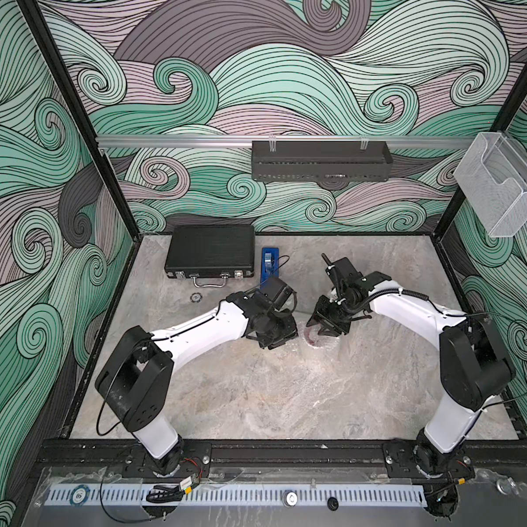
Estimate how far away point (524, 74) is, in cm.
82.1
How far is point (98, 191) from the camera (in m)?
1.036
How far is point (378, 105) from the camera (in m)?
0.906
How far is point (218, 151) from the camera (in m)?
1.023
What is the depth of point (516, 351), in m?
0.889
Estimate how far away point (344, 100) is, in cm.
89.7
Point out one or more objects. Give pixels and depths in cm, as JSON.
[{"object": "black carrying case", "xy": [189, 254], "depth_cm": 110.1}, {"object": "white slotted cable duct", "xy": [197, 496], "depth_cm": 71.1}, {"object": "black front base rail", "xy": [61, 458], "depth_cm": 76.3}]
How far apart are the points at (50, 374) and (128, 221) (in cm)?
59.4
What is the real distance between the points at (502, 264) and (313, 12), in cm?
85.4
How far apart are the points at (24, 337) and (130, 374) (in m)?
0.430
